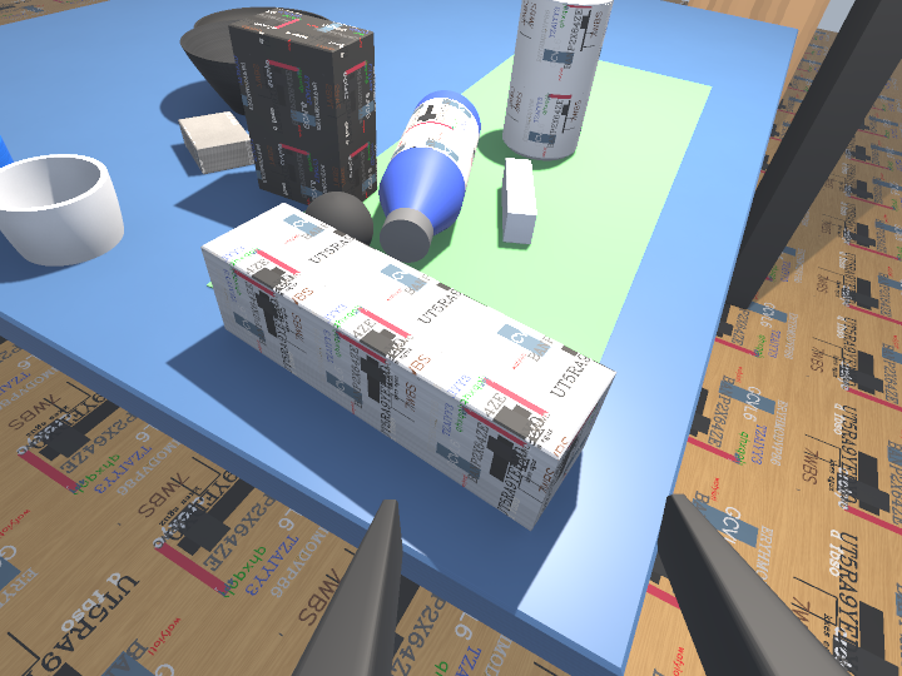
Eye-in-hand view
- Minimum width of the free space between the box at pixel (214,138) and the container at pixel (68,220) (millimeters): 70
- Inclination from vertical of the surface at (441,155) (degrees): 67
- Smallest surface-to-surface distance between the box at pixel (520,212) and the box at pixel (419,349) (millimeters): 119
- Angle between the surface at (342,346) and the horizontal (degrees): 90
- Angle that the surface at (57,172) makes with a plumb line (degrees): 2
